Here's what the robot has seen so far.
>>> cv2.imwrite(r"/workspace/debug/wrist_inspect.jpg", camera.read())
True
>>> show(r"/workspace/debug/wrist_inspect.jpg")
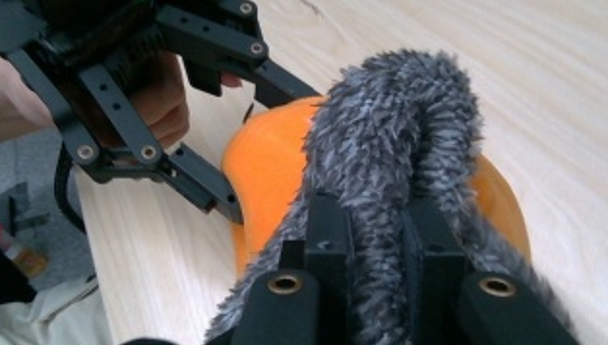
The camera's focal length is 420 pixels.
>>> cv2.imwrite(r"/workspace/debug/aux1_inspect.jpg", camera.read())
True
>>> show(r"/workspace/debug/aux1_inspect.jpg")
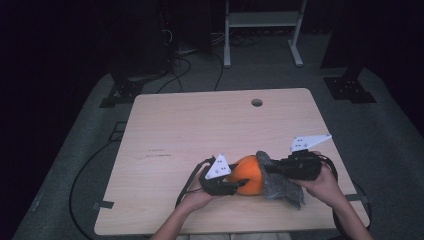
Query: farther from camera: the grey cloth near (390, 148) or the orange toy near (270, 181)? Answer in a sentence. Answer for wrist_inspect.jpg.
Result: Seen from the camera, of the grey cloth near (390, 148) and the orange toy near (270, 181) the further one is the orange toy.
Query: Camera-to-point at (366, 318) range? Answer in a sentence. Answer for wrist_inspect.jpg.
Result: The camera is separated from the point at (366, 318) by 7.6 cm.
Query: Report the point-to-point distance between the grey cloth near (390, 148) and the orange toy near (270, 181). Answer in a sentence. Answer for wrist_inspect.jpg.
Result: The direct distance between the grey cloth near (390, 148) and the orange toy near (270, 181) works out to 4.2 cm.
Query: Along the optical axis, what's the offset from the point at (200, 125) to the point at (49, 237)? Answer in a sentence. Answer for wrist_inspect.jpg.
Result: Relative to the point at (200, 125), the point at (49, 237) is further back by 88.5 cm.
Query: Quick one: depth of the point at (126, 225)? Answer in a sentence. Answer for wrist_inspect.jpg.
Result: Judging by eye, the point at (126, 225) is 30.1 cm from the camera.
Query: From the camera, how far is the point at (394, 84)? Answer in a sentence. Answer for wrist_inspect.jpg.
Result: Seen from the camera, the point at (394, 84) lies at a depth of 10.6 cm.
